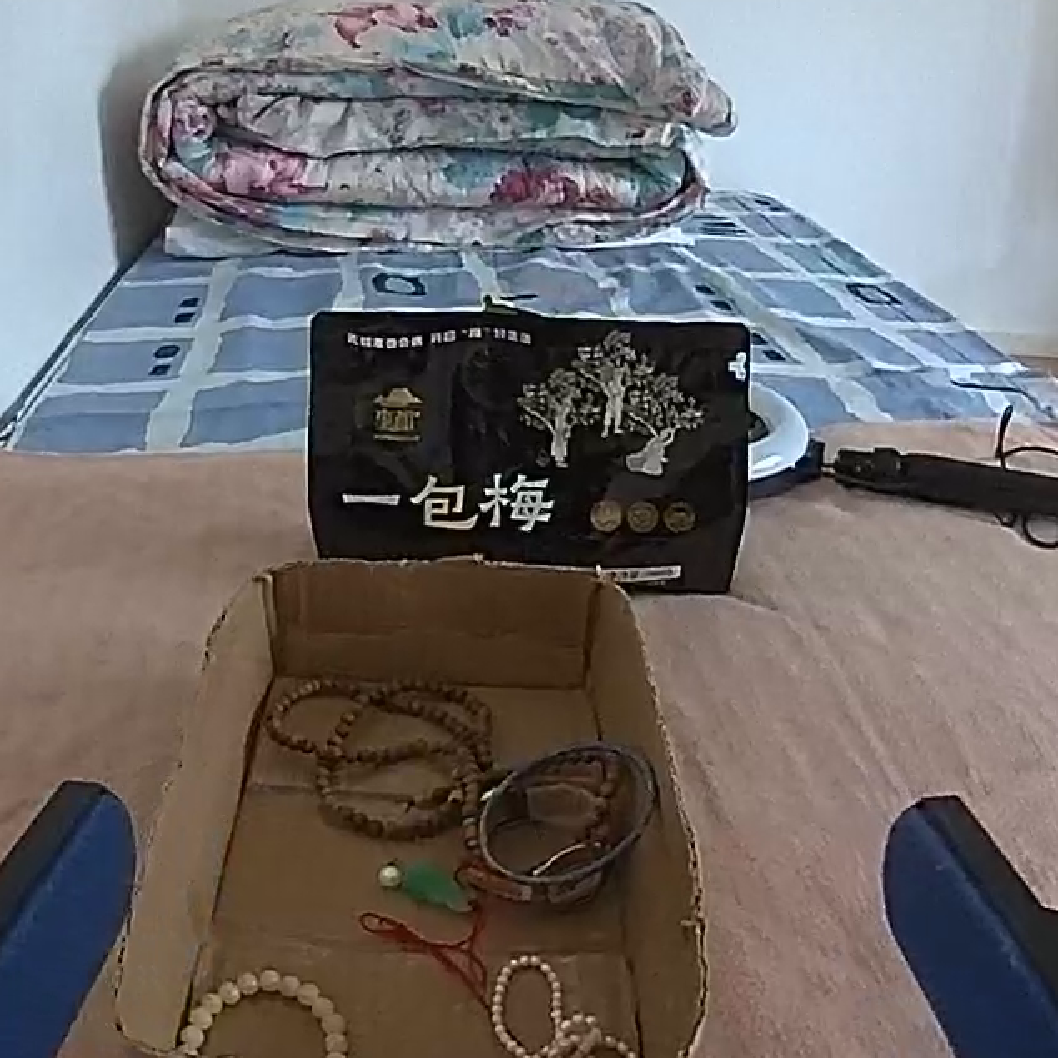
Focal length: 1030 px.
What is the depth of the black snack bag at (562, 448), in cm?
55.2
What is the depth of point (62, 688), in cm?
47.3
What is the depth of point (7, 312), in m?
0.836
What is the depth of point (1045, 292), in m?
1.959
